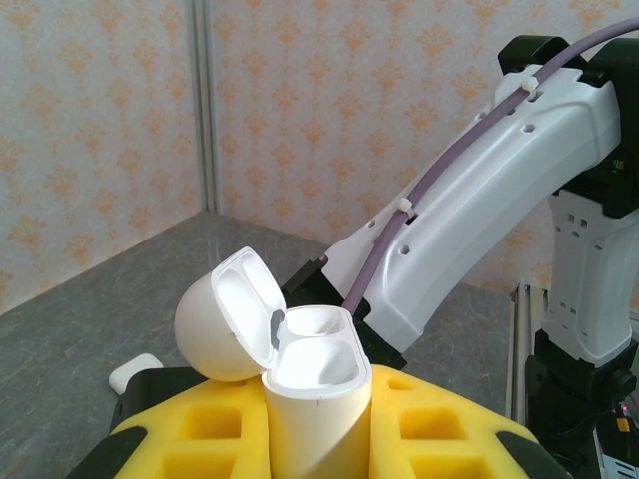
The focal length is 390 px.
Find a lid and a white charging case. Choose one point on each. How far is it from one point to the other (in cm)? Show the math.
Lid: pixel (225, 318), depth ≈ 6.5 cm
White charging case: pixel (316, 400), depth ≈ 6.5 cm
Difference in the image plane ≈ 2.0 cm
Depth difference = 6.5 - 6.5 = 0.0 cm
Total distance = √(difference in the image plane² + depth difference²) = √(2.0² + 0.0²) = 2.0 cm
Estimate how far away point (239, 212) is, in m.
0.99
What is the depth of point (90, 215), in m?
0.72
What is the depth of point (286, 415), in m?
0.07
